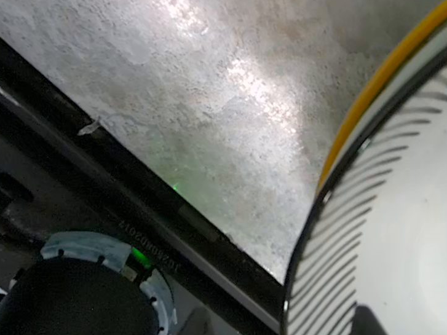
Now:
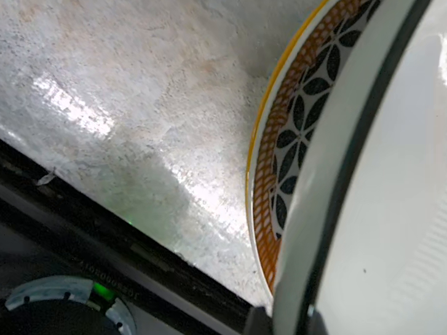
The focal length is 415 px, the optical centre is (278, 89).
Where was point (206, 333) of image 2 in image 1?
[249, 318]
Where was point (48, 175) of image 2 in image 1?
[92, 124]
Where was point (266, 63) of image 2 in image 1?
[372, 36]
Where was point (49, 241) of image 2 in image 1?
[91, 192]
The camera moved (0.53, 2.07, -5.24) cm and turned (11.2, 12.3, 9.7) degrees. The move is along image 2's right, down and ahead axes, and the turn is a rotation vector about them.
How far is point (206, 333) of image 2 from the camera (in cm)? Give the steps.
In image 1: (249, 318)
Lens distortion: small, but non-square pixels can throw off triangulation
Depth ≈ 22.0 cm
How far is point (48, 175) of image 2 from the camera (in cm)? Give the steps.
In image 1: (92, 124)
Lens distortion: small, but non-square pixels can throw off triangulation
Depth ≈ 19.0 cm
